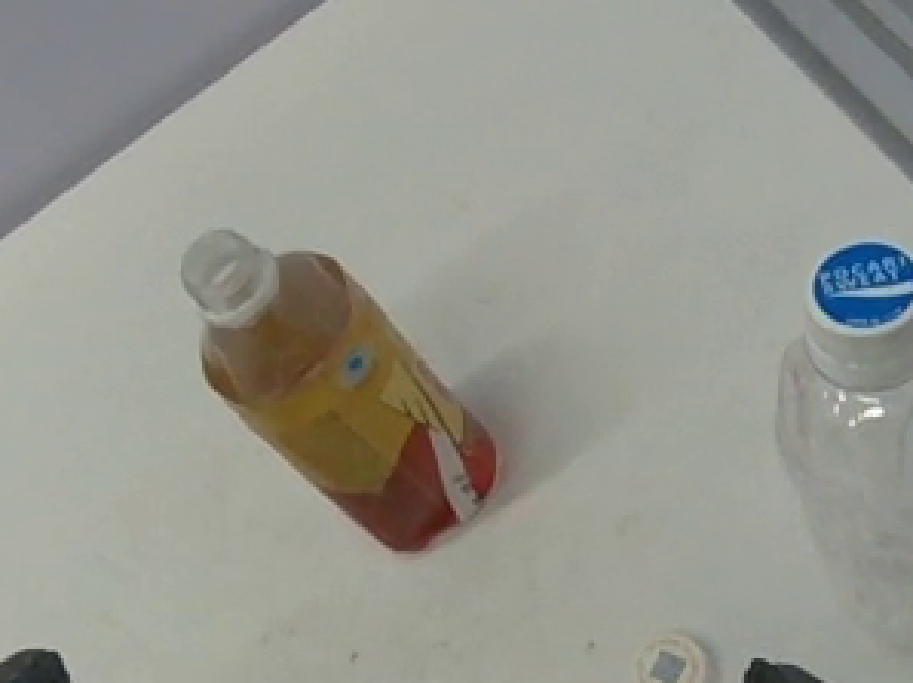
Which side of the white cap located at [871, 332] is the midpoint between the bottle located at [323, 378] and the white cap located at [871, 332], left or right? Left
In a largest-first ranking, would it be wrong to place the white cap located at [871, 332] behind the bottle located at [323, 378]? No
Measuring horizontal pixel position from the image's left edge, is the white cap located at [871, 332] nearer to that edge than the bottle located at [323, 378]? No
